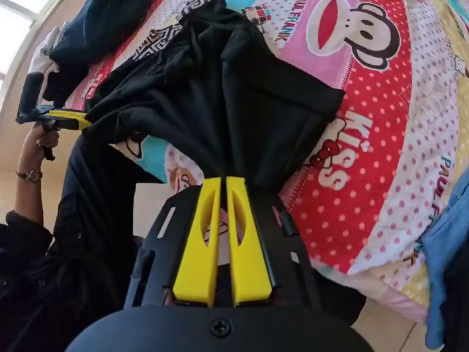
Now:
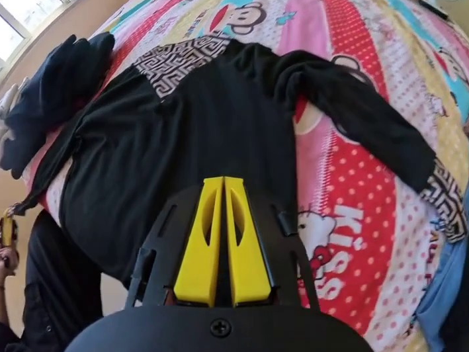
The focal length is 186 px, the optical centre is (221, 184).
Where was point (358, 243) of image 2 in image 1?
[366, 146]
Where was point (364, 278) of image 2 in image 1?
[369, 178]
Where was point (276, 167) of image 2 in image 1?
[297, 76]
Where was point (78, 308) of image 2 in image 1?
[111, 213]
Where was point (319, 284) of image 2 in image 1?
[326, 172]
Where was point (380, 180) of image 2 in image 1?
[394, 102]
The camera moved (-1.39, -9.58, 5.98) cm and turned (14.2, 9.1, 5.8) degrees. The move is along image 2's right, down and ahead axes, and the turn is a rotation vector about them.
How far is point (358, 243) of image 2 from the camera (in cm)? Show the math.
Same point in image 1: (366, 146)
Lens distortion: too large to triangulate
Depth ≈ 20.5 cm
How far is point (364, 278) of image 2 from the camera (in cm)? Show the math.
Same point in image 1: (369, 178)
Lens distortion: too large to triangulate
Depth ≈ 18.8 cm
